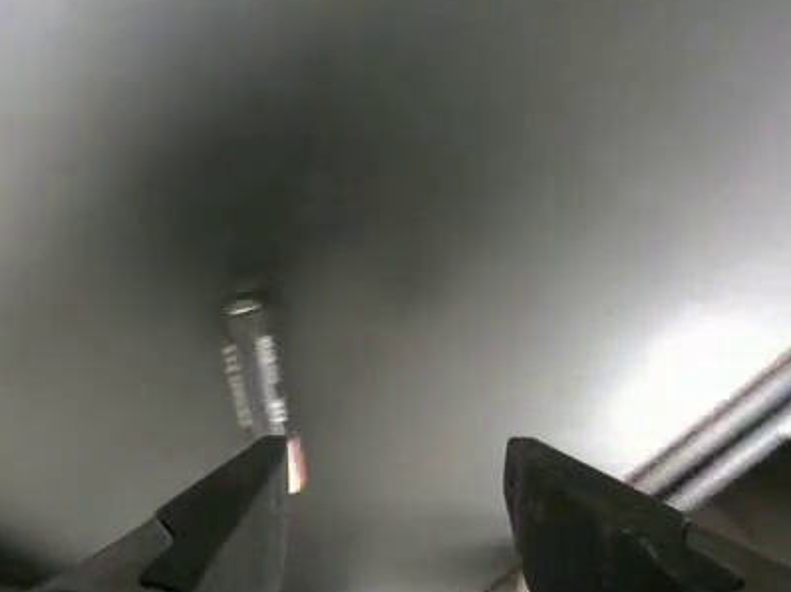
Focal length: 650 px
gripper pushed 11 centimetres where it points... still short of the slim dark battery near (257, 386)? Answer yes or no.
no
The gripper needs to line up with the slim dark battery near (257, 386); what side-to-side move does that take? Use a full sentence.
With respect to the gripper tips, the lateral displacement of the slim dark battery near (257, 386) is 30 millimetres left.
